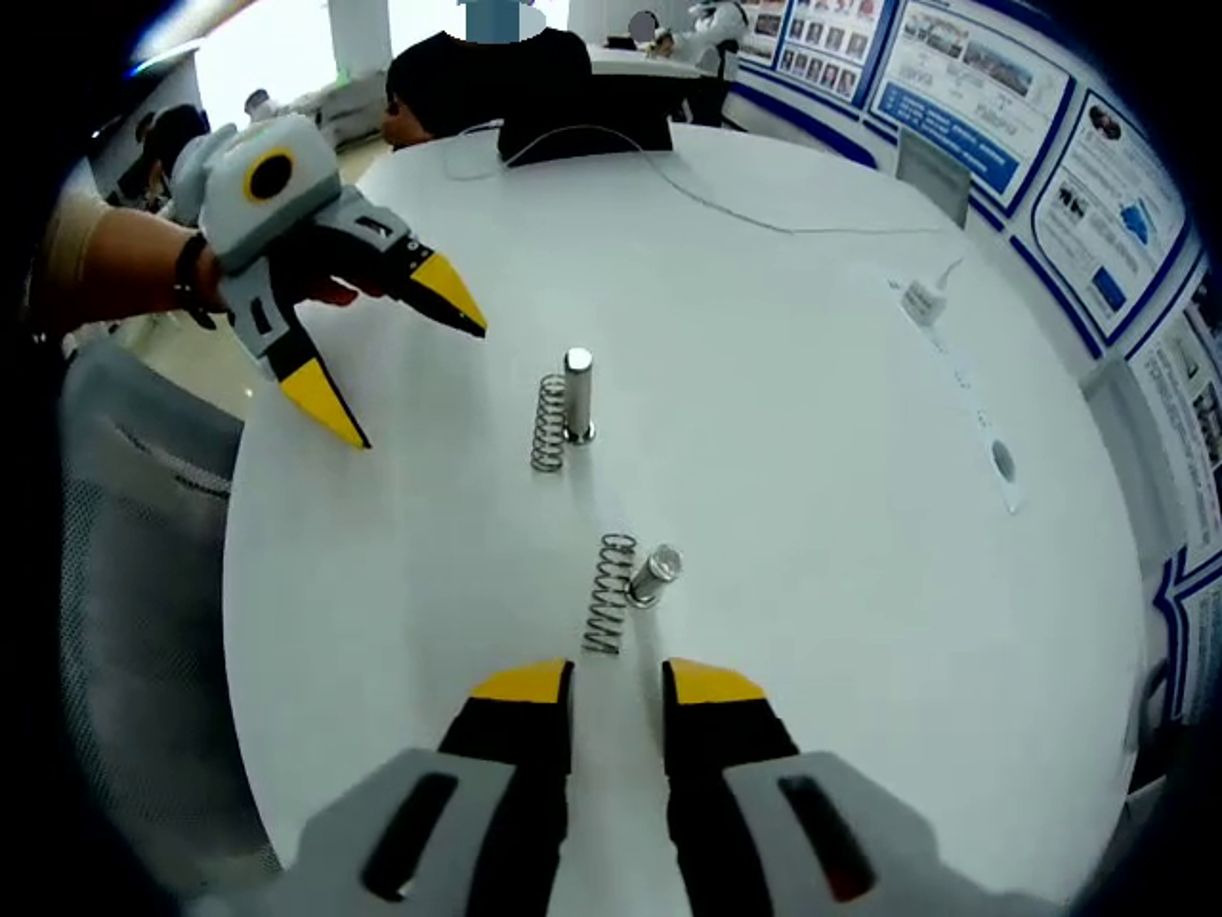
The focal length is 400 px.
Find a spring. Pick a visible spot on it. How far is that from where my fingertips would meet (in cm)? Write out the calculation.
Where the fingertips would meet: pixel (630, 657), depth: about 12.5 cm
Spring: pixel (617, 554), depth: about 18.1 cm
Ahead = object depth - fingertip depth = 18.1 - 12.5 = 5.6 cm
Right of the fingertips: about -0.4 cm
Down from the fingertips: about -2.4 cm
Straight-line distance = sqrt(ahead^2 + right^2 + down^2) = sqrt(5.6^2 + (-0.4)^2 + (-2.4)^2) = 6.1 cm
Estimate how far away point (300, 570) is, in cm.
16.0
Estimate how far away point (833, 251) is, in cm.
32.9
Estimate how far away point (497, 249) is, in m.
0.278
